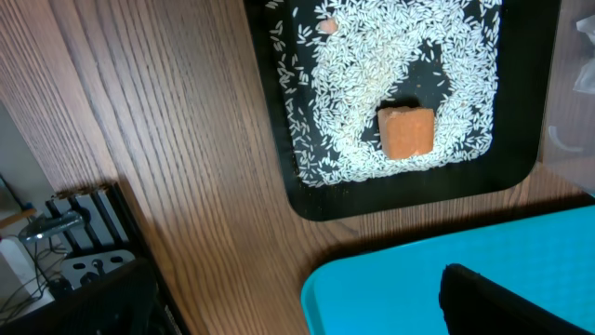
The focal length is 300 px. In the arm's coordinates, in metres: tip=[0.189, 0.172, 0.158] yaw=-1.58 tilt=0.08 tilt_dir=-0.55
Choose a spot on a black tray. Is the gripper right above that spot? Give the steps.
Black tray: at (490, 173)
Where the gripper would land: (290, 133)
Error right in the picture ≈ 0.175 m
Error up in the picture ≈ -0.034 m
Picture right, in the arm's axes = (cos(yaw), sin(yaw)) = (cos(-1.58), sin(-1.58)) = (-0.009, -1.000)
Picture up, in the arm's axes = (-sin(yaw), cos(yaw)) = (1.000, -0.009)
Move = error right × picture right + error up × picture up = 0.175 × (-0.009, -1.000) + (-0.034) × (1.000, -0.009) = (-0.036, -0.175) m
Target = tip + move = (0.189, 0.172) + (-0.036, -0.175) = (0.153, -0.003) m
Length of the move = √((-0.036)² + (-0.175)²) = 0.179 m
Lined up (within 0.02 m)? 0.179 ≥ 0.02, so no
